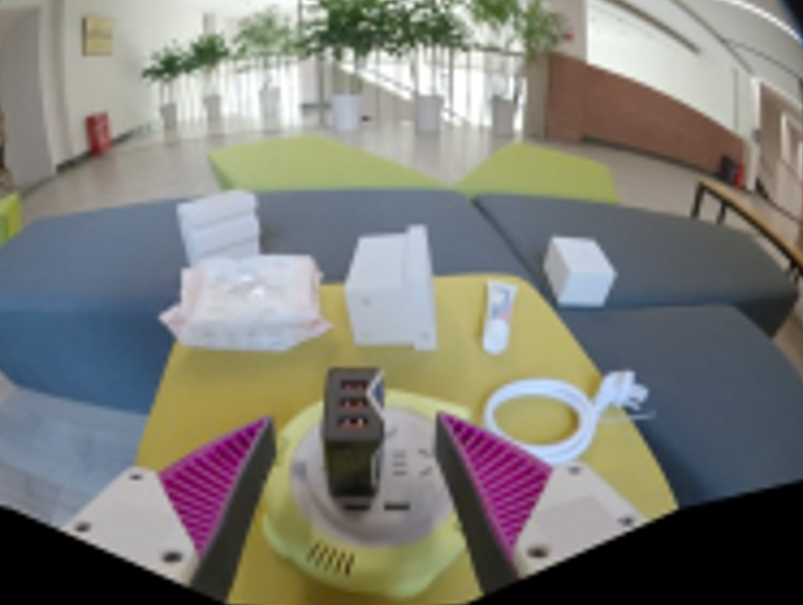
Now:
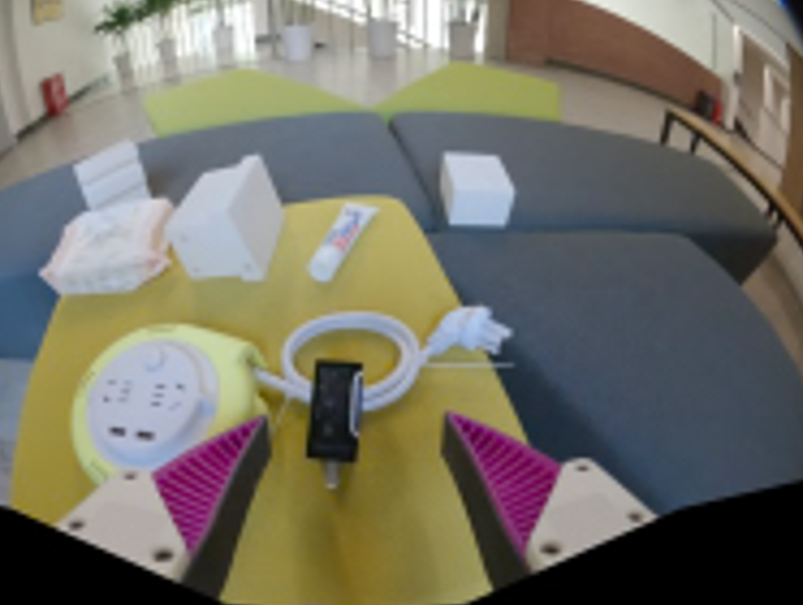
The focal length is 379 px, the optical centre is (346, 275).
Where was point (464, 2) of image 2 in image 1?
[505, 77]
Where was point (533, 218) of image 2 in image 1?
[621, 296]
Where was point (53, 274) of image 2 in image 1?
[185, 320]
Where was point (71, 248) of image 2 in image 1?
[203, 295]
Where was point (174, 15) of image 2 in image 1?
[222, 71]
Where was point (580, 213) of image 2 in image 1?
[656, 291]
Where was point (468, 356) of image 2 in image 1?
[618, 412]
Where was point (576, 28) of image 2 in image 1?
[609, 102]
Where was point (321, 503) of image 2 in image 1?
hidden
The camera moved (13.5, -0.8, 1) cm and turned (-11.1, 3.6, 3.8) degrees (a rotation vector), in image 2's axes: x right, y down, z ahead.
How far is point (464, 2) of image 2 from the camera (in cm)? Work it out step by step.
Same point in image 1: (505, 77)
Lens distortion: too large to triangulate
Depth ≈ 344.7 cm
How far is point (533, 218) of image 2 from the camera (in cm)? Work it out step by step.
Same point in image 1: (621, 296)
Lens distortion: too large to triangulate
Depth ≈ 47.4 cm
